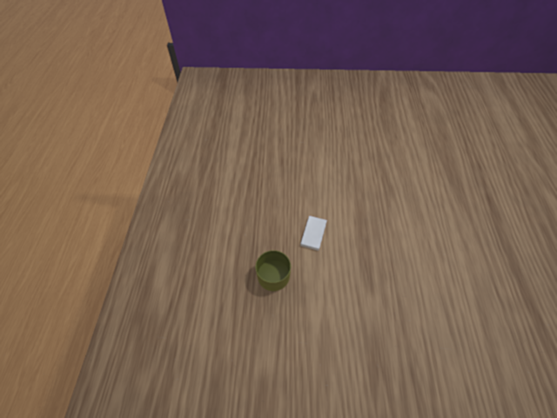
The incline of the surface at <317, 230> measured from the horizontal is 0 degrees.
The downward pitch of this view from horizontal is 55 degrees.
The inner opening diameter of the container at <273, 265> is 61 mm.
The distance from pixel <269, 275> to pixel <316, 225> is 142 mm.
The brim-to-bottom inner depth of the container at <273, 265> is 37 mm.
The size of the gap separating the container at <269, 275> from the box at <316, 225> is 52 mm.
